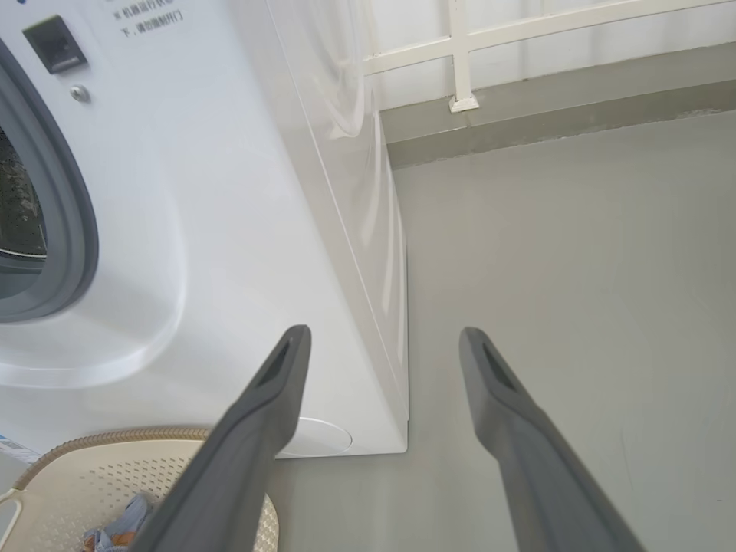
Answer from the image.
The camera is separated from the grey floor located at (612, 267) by 56.4 centimetres.
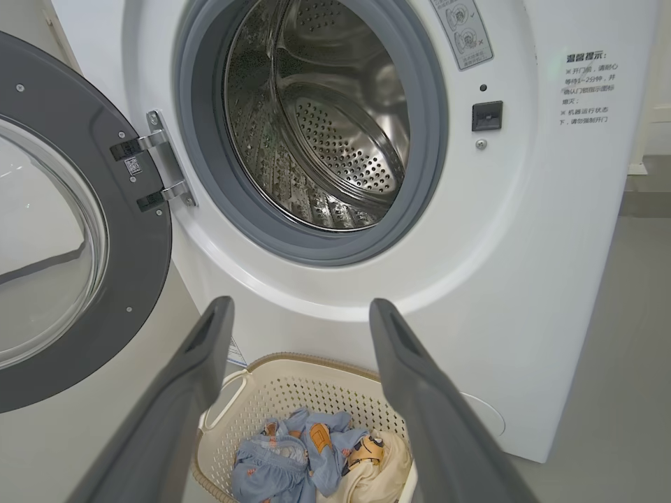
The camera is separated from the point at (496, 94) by 27.2 centimetres.
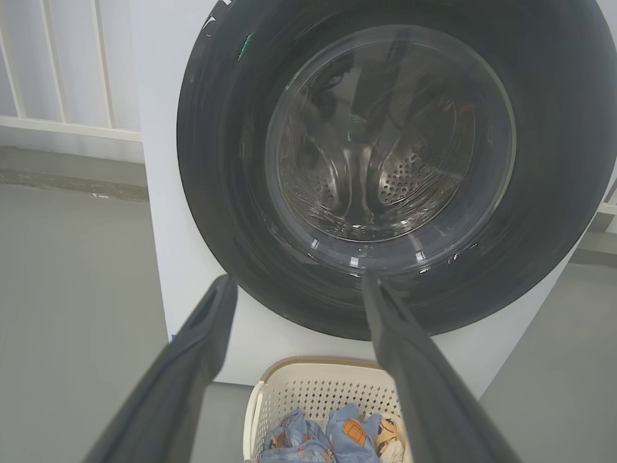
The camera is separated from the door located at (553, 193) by 35.4 centimetres.
